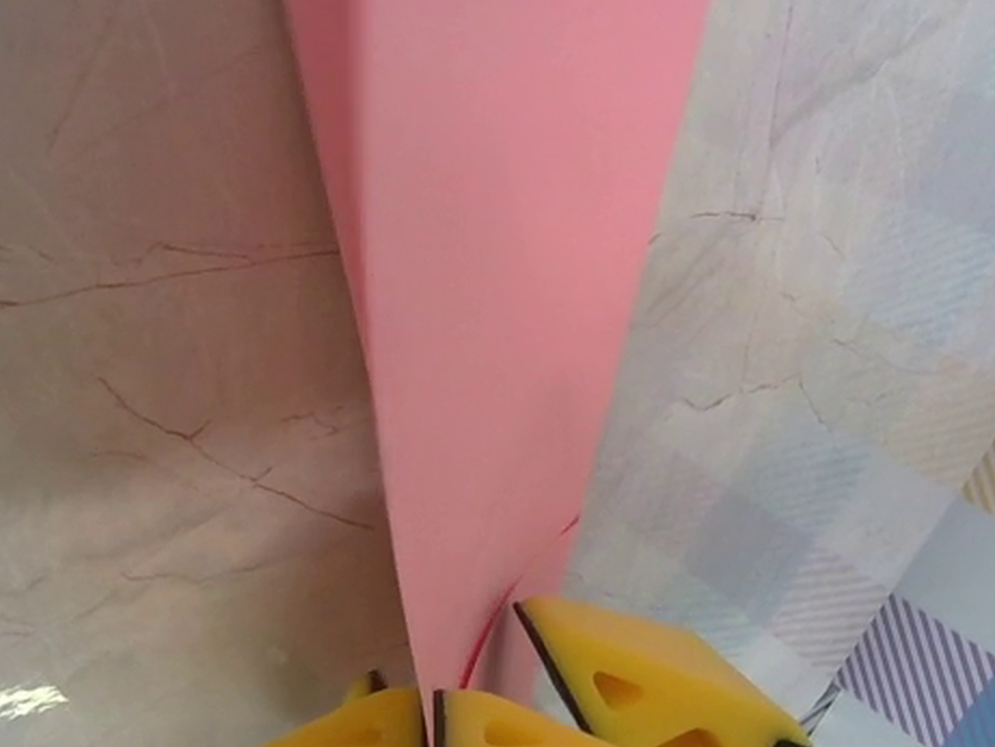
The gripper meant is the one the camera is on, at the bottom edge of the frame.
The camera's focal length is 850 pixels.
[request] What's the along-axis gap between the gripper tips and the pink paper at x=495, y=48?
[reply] 5.1 centimetres
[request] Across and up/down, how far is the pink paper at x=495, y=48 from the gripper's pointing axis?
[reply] 0.8 centimetres to the right; 6.7 centimetres up
